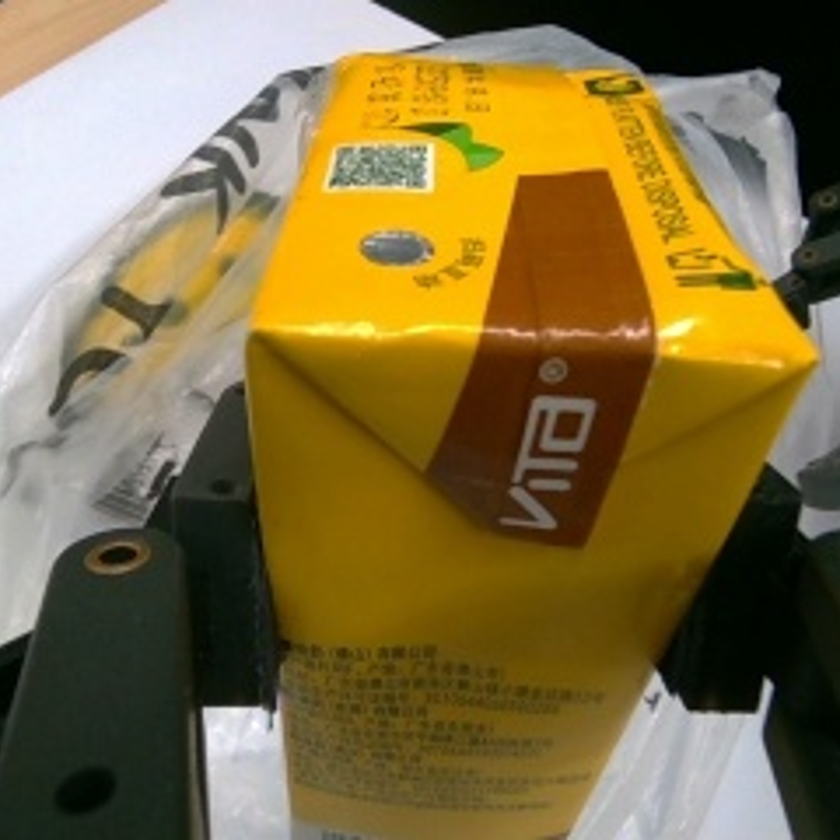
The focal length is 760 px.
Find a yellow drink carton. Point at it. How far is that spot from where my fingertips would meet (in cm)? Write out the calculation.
Where the fingertips would meet: at (440, 463), depth ≈ 11.2 cm
Yellow drink carton: at (533, 355), depth ≈ 5.8 cm
Forward = object depth - fingertip depth = 5.8 - 11.2 = -5.4 cm
Right of the fingertips ≈ 0.2 cm
Down from the fingertips ≈ -1.1 cm
Total distance = √(forward² + right² + down²) = √((-5.4)² + 0.2² + (-1.1)²) = 5.5 cm
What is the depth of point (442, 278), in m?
0.063
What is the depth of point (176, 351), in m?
0.218
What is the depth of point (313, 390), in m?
0.061
